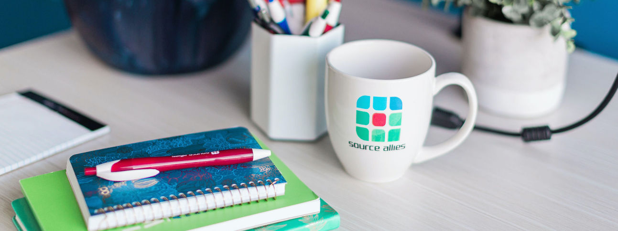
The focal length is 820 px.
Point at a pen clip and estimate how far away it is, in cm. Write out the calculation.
Pixel: (128, 174)
Opposite edges: (97, 176), (158, 172)
Span in the image = √((158 − 97)² + (176 − 172)²) = 61 px
True span ≈ 4.6 cm
Depth = focal length × true span ÷ span in the image = 820 × 4.6 ÷ 61 = 61.8 cm
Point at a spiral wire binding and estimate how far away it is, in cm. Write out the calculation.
Pixel: (185, 196)
Opposite edges: (94, 212), (278, 179)
Span in the image = √((278 − 94)² + (212 − 179)²) = 187 px
True span ≈ 13.6 cm
Depth = focal length × true span ÷ span in the image = 820 × 13.6 ÷ 187 = 59.6 cm
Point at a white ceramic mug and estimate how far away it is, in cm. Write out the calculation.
Pixel: (385, 107)
Opposite edges: (373, 39), (399, 176)
Span in the image = √((399 − 373)² + (176 − 39)²) = 139 px
True span ≈ 11.6 cm
Depth = focal length × true span ÷ span in the image = 820 × 11.6 ÷ 139 = 68.4 cm
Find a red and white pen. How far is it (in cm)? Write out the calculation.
Pixel: (171, 163)
Opposite edges: (84, 174), (269, 152)
Span in the image = √((269 − 84)² + (174 − 152)²) = 186 px
True span ≈ 14.4 cm
Depth = focal length × true span ÷ span in the image = 820 × 14.4 ÷ 186 = 63.5 cm
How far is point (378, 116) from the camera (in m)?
0.653
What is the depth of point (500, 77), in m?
0.800
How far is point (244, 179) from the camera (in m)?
0.627
